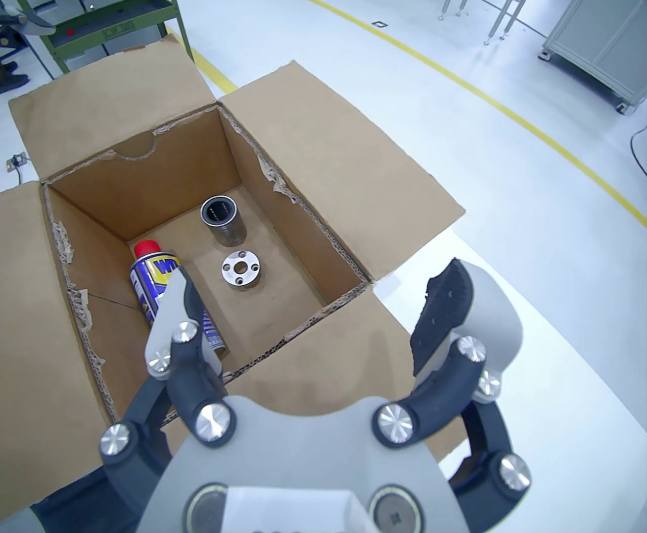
* **the round flange seen at (241, 267) - width:** 6 centimeters.
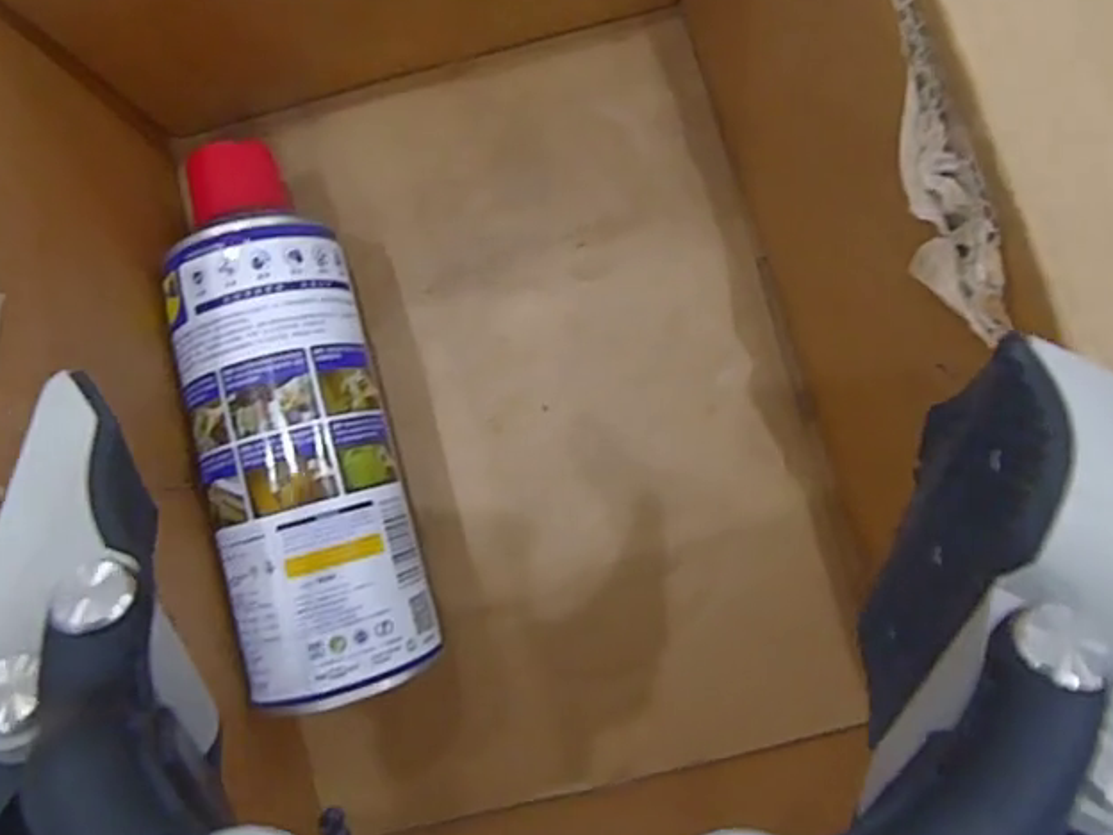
* **the spray can - width:** 6 centimeters.
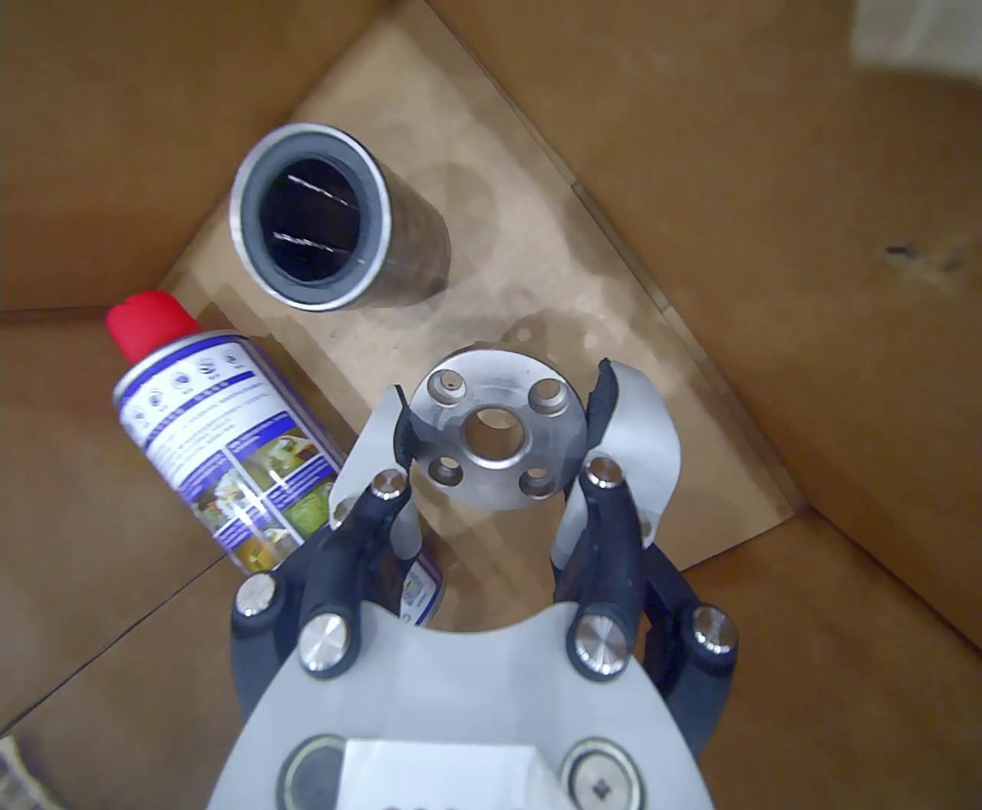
* **the round metal flange seen at (476, 429) - width:** 5 centimeters.
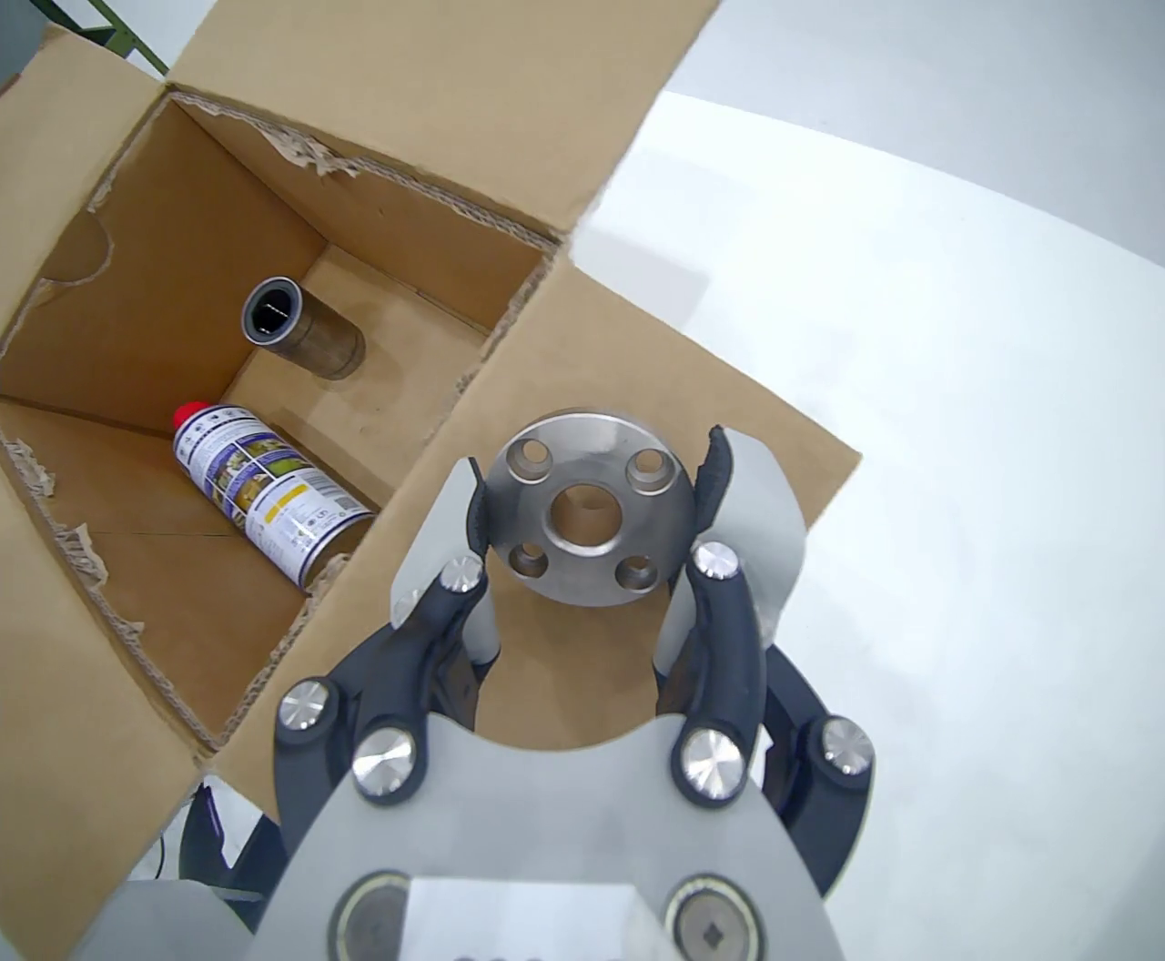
* **the metal cylinder seen at (277, 305) - width:** 5 centimeters.
